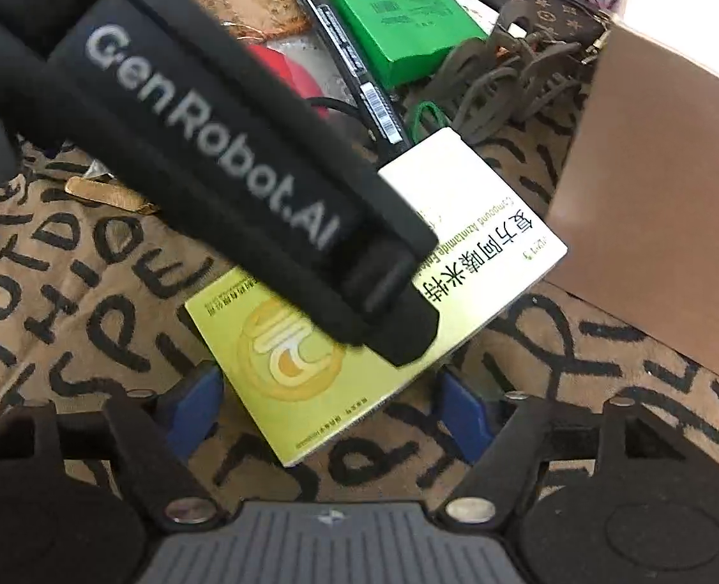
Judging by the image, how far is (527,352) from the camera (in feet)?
0.55

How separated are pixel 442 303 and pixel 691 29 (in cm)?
10.9

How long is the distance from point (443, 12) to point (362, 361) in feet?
0.57

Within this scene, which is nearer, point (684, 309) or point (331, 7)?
point (684, 309)

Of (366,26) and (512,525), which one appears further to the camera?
(366,26)

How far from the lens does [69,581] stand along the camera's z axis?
0.04m

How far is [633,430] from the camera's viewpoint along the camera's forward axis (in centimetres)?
8.0

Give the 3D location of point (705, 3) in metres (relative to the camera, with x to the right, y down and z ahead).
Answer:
(0.106, -0.083, 0.094)

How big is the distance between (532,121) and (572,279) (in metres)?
0.09

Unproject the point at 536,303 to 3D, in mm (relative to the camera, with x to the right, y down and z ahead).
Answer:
(69, 5, 177)

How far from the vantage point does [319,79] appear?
0.21 m

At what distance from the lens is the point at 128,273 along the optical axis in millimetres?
188

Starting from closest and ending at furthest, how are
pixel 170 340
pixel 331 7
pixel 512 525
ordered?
pixel 512 525 → pixel 170 340 → pixel 331 7

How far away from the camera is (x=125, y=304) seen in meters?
0.18

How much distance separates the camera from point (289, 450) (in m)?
0.14

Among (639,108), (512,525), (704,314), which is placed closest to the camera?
(512,525)

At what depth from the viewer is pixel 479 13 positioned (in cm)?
24.0

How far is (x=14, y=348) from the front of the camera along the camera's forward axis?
0.17 meters

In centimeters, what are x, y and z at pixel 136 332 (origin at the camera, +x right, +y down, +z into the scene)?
(-8.8, 1.7, 17.4)

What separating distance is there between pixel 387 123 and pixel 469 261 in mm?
74

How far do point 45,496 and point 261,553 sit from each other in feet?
0.11

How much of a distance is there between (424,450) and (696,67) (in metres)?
0.14
